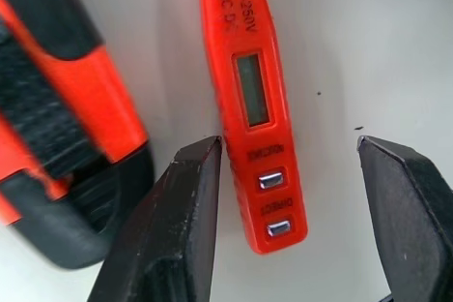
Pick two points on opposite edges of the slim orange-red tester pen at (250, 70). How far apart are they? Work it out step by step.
Actual size ≈ 1.6 cm
Endpoints: (213, 78), (280, 65)
Apparent size = √((280 − 213)² + (78 − 65)²) = 68 px
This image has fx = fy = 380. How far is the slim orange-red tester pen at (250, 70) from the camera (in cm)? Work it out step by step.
Distance = focal length × actual size ÷ apparent size = 380 × 1.6 ÷ 68 = 8.9 cm
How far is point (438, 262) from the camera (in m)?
0.063
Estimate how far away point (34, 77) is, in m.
0.072
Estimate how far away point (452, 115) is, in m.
0.118
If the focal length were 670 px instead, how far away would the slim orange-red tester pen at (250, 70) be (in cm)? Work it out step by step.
Distance = focal length × actual size ÷ apparent size = 670 × 1.6 ÷ 68 = 15.8 cm
